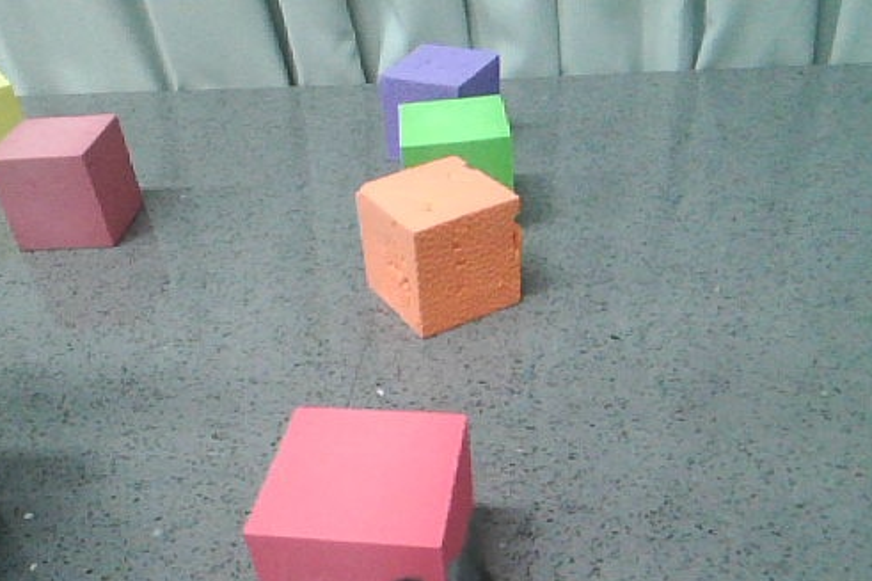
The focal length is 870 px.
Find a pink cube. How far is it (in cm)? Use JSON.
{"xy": [64, 180], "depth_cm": 51.2}
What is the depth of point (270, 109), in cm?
70.1
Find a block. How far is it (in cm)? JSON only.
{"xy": [364, 503], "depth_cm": 27.2}
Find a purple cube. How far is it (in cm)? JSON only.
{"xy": [436, 70], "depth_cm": 56.7}
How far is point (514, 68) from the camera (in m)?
0.711
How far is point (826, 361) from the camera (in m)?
0.401
